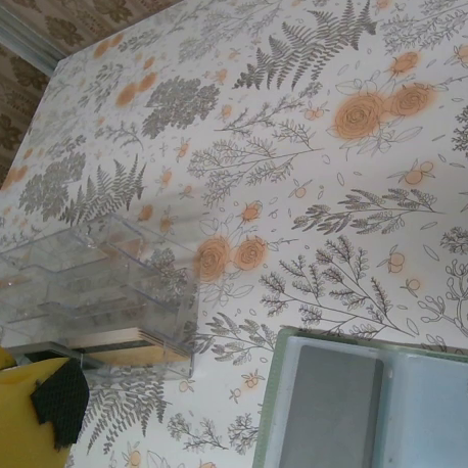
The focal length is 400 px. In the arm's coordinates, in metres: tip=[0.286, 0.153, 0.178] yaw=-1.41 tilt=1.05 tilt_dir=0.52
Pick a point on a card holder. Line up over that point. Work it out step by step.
Card holder: at (427, 407)
Spot straight below the gripper: (433, 409)
Offset right in the image ~ -0.003 m
Offset up in the image ~ 0.001 m
Image right, in the arm's axes = (cos(yaw), sin(yaw)) = (cos(-1.41), sin(-1.41)) = (0.160, -0.987)
Image up, in the arm's axes = (-sin(yaw), cos(yaw)) = (0.987, 0.160)
Move = offset right * image right + offset up * image up = -0.003 * (0.160, -0.987) + 0.001 * (0.987, 0.160) = (0.001, 0.003) m
Target = tip + move = (0.286, 0.153) + (0.001, 0.003) = (0.287, 0.156) m
Length of the move = sqrt(0.001**2 + 0.003**2) = 0.003 m
Lined up before the move (within 0.02 m)? 0.003 < 0.02, so yes
